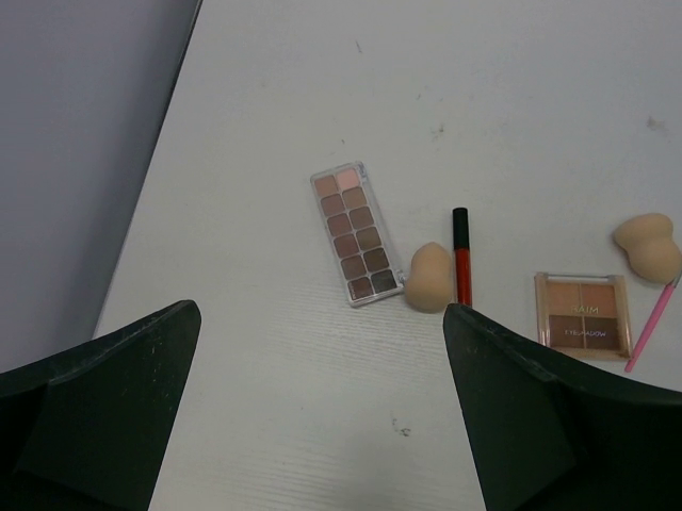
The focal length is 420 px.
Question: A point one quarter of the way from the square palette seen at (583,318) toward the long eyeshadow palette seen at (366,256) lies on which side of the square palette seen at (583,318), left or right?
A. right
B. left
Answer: B

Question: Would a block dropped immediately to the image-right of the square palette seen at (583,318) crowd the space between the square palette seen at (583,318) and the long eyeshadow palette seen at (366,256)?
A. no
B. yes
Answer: A

